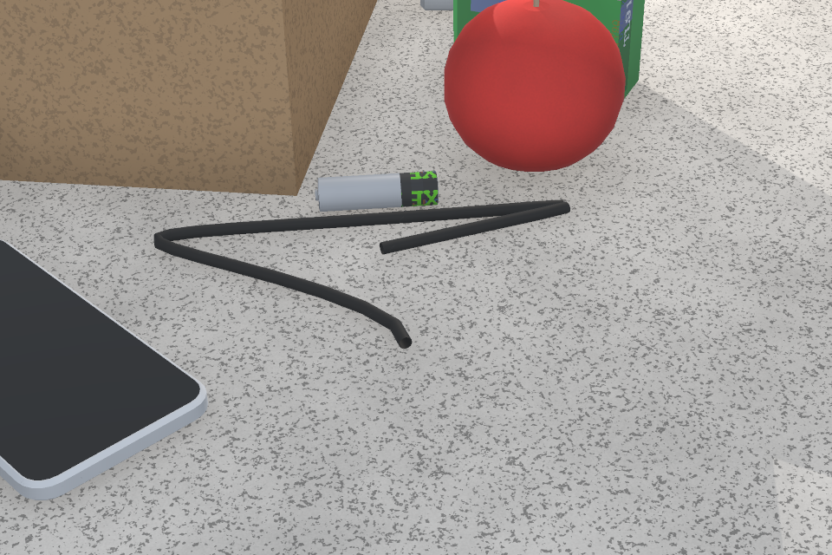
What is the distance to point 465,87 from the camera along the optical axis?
1.871ft

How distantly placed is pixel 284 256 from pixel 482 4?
0.575 feet

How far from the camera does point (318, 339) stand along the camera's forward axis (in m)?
0.503

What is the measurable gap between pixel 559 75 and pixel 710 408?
0.161 meters

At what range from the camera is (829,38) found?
715 mm

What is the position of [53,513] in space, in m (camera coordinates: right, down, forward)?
(-0.113, 0.074, 0.429)

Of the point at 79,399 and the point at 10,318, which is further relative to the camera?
the point at 10,318

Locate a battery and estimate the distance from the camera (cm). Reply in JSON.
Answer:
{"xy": [377, 191], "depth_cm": 57.1}

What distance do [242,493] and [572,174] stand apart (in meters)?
0.236

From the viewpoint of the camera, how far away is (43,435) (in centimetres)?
44.8

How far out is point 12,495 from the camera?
43.7cm

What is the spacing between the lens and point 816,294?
1.711 ft

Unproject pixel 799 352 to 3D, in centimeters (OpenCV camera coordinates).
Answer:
(13.7, 2.7, 49.1)

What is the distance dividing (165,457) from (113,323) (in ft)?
0.232

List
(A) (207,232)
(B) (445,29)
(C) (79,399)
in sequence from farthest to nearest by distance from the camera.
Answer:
(B) (445,29) > (A) (207,232) > (C) (79,399)

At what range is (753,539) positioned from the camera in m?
0.414

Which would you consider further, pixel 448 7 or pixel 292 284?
pixel 448 7

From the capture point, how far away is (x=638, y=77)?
675 millimetres
